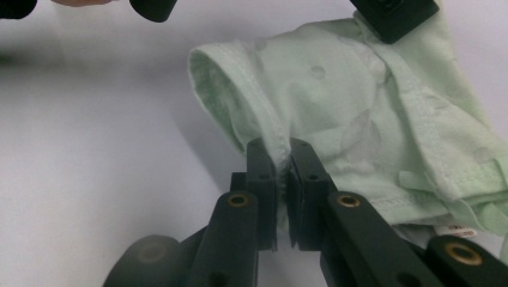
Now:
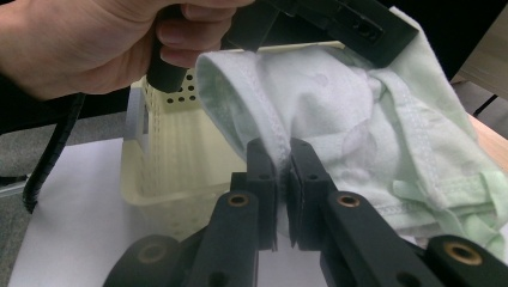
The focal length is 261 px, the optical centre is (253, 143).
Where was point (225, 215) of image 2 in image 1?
on the gripper
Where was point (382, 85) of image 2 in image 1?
moved
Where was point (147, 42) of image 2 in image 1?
out of view
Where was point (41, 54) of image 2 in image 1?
out of view
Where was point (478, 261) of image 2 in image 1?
on the gripper
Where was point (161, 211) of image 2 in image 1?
out of view
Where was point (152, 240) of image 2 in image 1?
on the gripper
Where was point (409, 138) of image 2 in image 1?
moved
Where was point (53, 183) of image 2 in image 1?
out of view
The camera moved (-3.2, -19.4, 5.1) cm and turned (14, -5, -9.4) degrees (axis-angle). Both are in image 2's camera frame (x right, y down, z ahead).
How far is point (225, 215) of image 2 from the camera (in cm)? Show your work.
Match in image 1: it moves with the camera, so can't triangulate
Depth ~ 6.3 cm
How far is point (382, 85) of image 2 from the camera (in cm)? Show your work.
Match in image 1: it moved, so can't triangulate
Depth ~ 12.0 cm
